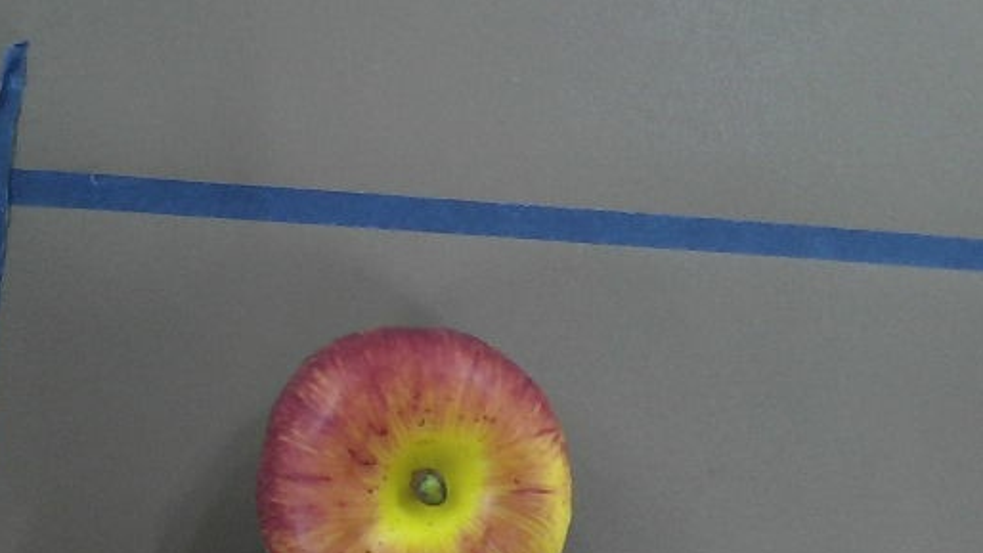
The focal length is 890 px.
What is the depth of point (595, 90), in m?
0.254
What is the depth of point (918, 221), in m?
0.259
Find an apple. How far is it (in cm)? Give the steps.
Pixel: (415, 465)
Edges: (259, 478), (569, 459)
Size in pixels = sqrt((569 - 259)^2 + (478 - 459)^2) = 311 px
Actual size ≈ 6.5 cm
Distance from the camera = focal length * actual size / size in pixels = 890 * 6.5 / 311 = 18.6 cm
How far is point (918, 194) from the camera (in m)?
0.259
